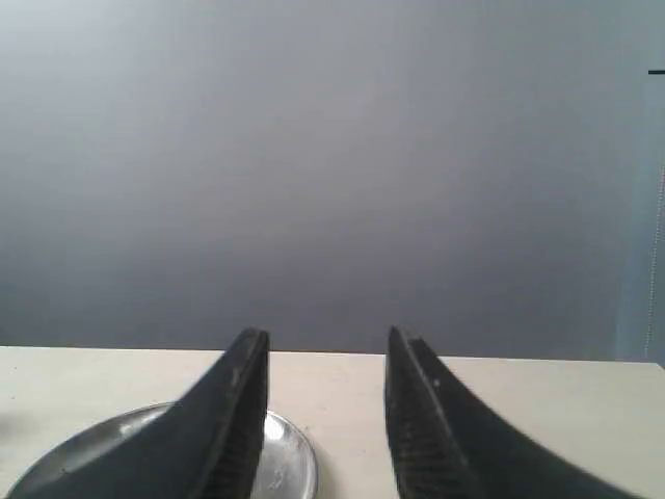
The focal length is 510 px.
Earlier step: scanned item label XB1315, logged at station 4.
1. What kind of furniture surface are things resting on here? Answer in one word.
Table
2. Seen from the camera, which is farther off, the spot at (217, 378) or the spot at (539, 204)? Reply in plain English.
the spot at (539, 204)
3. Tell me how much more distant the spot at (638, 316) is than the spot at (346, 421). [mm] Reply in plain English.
311 millimeters.
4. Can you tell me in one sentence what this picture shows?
Two dark gripper fingers reach over a pale tabletop with a shiny round metal dish on it, in front of a plain grey backdrop.
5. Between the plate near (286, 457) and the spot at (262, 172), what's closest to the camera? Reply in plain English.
The plate near (286, 457) is closest.
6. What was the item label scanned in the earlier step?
It was XB1315
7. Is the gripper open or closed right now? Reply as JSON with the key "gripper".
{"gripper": "open"}
